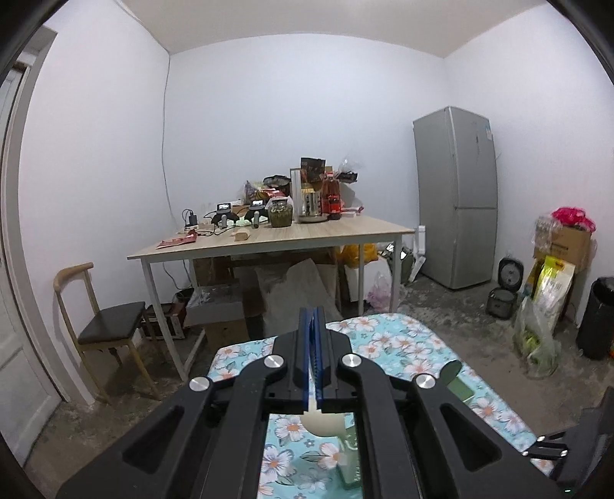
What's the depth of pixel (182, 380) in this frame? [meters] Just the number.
1.028
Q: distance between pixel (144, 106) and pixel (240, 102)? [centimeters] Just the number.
91.8
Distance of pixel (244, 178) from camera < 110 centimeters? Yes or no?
no
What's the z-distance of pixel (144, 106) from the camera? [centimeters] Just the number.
136.9
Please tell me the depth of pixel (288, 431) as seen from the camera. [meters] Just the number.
0.331
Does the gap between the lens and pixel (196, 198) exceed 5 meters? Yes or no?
no
